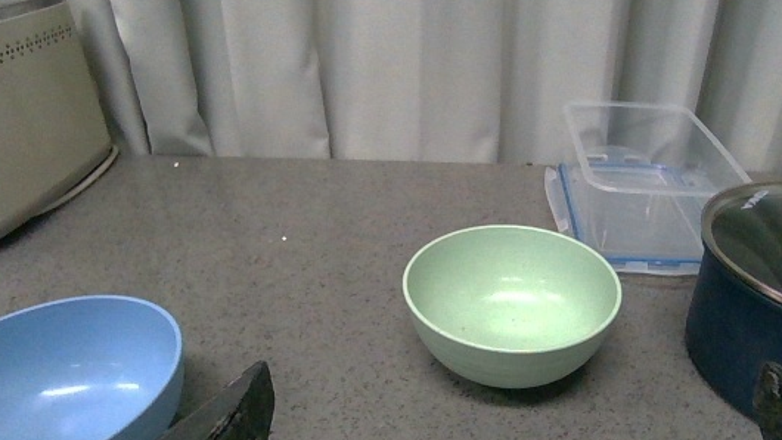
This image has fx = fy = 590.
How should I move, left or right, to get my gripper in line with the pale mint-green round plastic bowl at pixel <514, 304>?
right
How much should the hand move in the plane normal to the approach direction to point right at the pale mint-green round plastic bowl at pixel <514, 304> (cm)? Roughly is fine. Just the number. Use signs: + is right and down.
(4, 19)
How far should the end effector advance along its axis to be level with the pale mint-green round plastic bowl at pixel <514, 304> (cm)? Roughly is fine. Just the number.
28
